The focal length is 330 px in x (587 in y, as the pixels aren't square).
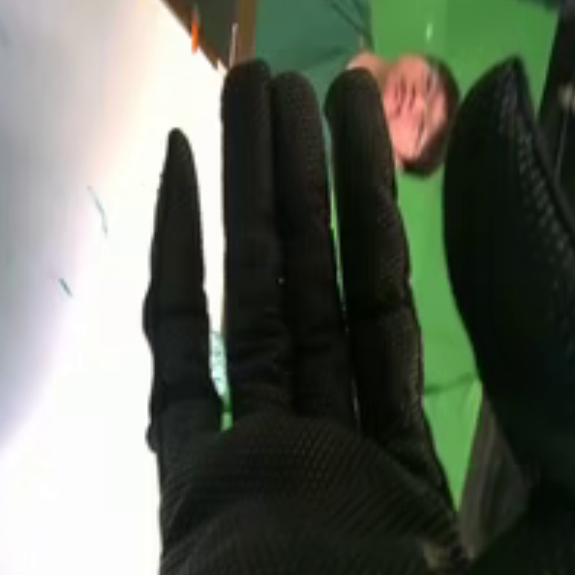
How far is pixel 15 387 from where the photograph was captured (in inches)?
4.74

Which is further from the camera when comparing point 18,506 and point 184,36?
point 184,36

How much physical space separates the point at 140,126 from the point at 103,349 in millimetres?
74

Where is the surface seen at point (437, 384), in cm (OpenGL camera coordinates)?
(73.1, -26.7, -160.3)

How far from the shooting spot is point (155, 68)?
19.8 cm

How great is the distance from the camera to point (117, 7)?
155 mm

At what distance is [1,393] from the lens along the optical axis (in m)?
0.12

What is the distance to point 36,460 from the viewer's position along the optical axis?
0.14 metres

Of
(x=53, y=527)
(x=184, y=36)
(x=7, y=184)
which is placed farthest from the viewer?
(x=184, y=36)

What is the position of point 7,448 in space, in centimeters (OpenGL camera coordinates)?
(-10.3, -3.3, -12.0)

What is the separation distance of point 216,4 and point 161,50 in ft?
0.41

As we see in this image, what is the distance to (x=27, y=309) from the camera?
12.1 centimetres

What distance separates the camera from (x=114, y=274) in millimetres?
179

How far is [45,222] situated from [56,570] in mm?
98

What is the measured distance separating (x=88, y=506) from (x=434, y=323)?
62.25 inches

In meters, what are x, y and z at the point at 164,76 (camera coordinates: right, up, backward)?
(-0.081, 0.078, -0.213)

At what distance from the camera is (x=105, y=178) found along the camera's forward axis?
0.16 m

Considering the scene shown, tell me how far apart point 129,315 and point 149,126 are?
67mm

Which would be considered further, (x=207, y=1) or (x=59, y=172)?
(x=207, y=1)

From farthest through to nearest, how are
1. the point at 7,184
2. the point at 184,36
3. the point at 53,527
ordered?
1. the point at 184,36
2. the point at 53,527
3. the point at 7,184

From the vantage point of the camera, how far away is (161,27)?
0.656ft

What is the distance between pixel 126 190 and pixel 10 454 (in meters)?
0.09

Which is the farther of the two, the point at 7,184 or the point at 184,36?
the point at 184,36
